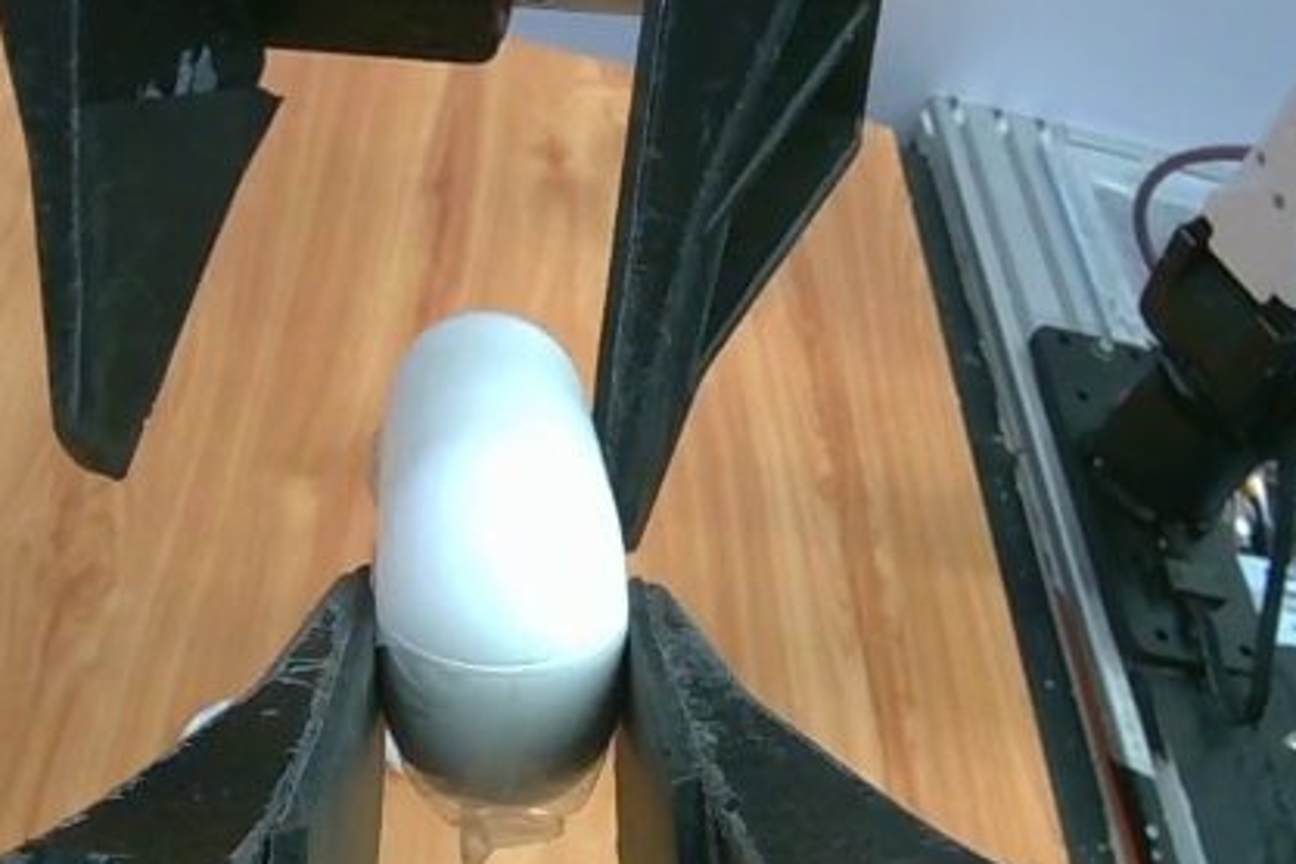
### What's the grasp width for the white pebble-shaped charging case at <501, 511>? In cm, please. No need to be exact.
Close to 2 centimetres.

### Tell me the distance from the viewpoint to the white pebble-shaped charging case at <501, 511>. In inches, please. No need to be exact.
Roughly 5 inches from the viewpoint.

